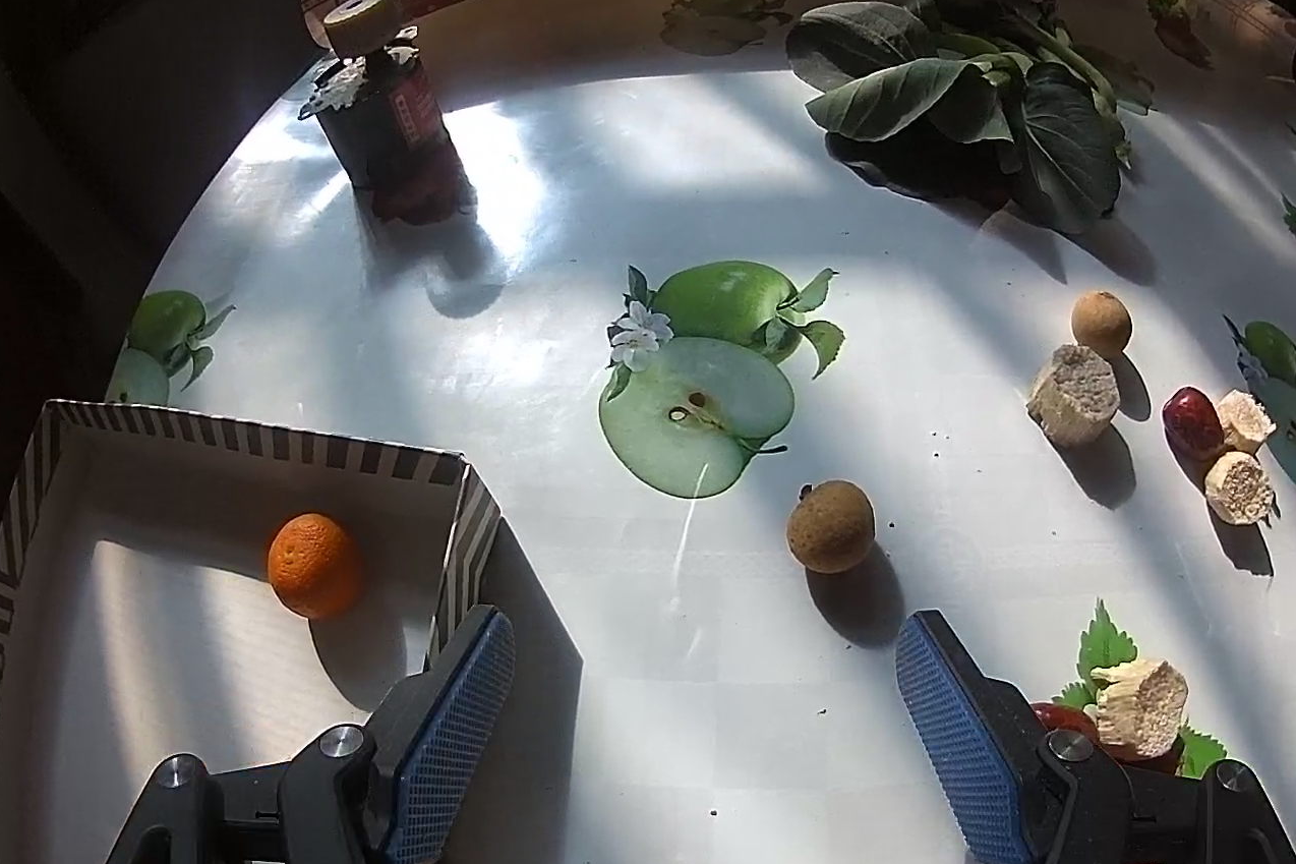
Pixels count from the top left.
[INFO] gripper opening for the brown round fruit (mm): 24
[INFO] distance the striped box seen at (253,452) to the glossy white oilcloth seen at (711,778) (mm): 170
[INFO] the glossy white oilcloth z distance from camera (mm): 150
[INFO] the brown round fruit observed depth (mm): 157
